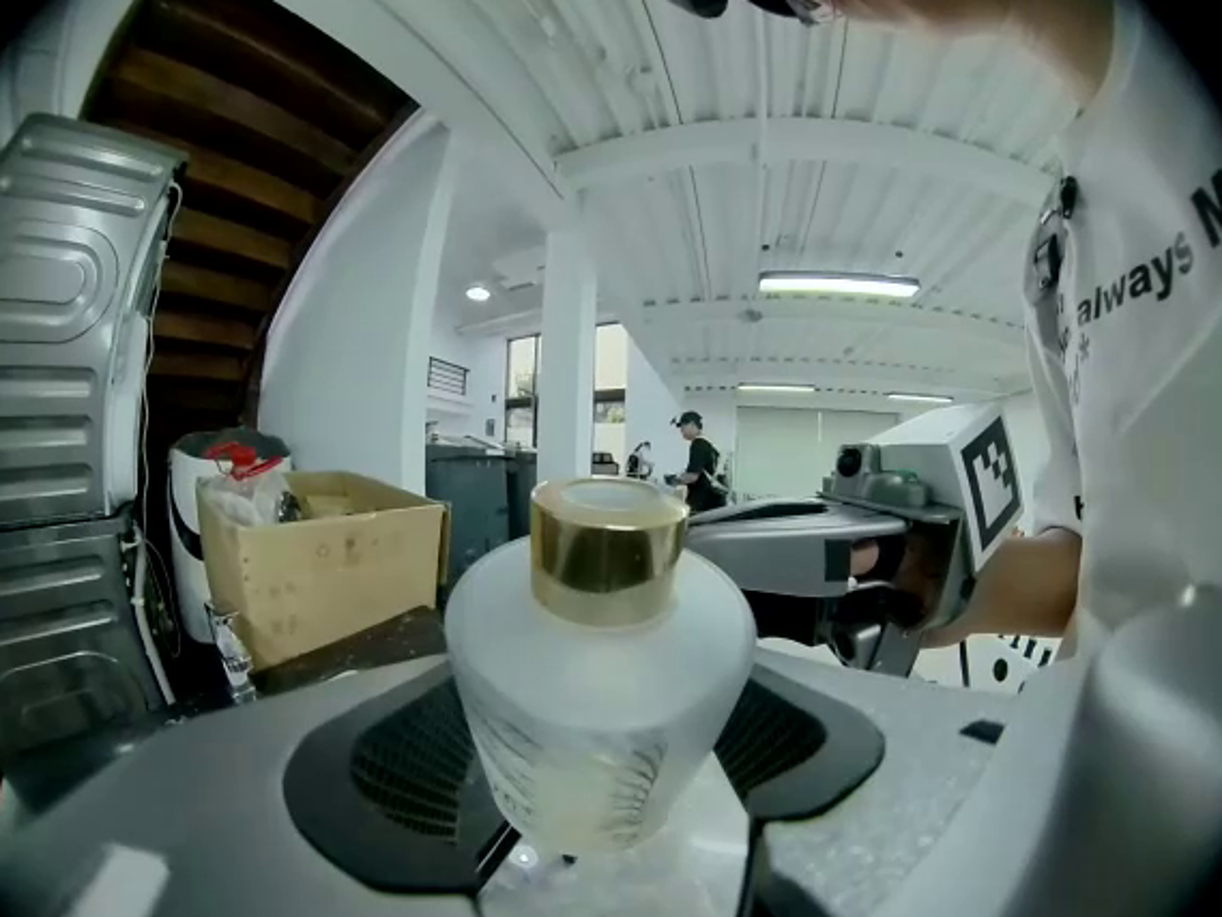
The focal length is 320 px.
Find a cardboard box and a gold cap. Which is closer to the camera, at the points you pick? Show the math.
Cardboard box: pixel (331, 563), depth ≈ 55.9 cm
Gold cap: pixel (611, 550), depth ≈ 6.7 cm
Comparison: 6.7 < 55.9
Closer to the camera: gold cap
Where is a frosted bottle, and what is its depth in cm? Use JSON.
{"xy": [595, 683], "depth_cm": 6.7}
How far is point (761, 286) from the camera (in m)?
1.98
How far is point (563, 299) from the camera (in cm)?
167.6
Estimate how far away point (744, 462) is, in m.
6.35
